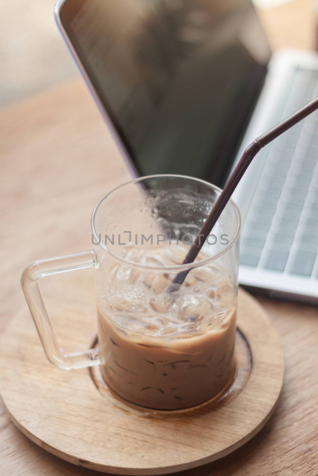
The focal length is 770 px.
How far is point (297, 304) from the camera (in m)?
0.50
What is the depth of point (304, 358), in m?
0.47
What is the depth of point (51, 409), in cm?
42.9
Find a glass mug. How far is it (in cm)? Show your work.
Location: (141, 301)
Edges: (153, 407), (157, 175)
Apparent size = sqrt((157 - 153)^2 + (407 - 175)^2) = 232 px
Physical size ≈ 12.7 cm
Depth = focal length * physical size / apparent size = 770 * 12.7 / 232 = 42.2 cm
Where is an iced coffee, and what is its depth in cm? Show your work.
Location: (166, 333)
Edges: (152, 251), (179, 408)
Apparent size = sqrt((179 - 152)^2 + (408 - 251)^2) = 159 px
Physical size ≈ 8.6 cm
Depth = focal length * physical size / apparent size = 770 * 8.6 / 159 = 41.6 cm
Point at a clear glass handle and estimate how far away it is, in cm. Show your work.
Location: (42, 311)
Edges: (49, 258), (66, 369)
Apparent size = sqrt((66 - 49)^2 + (369 - 258)^2) = 112 px
Physical size ≈ 6.2 cm
Depth = focal length * physical size / apparent size = 770 * 6.2 / 112 = 42.6 cm
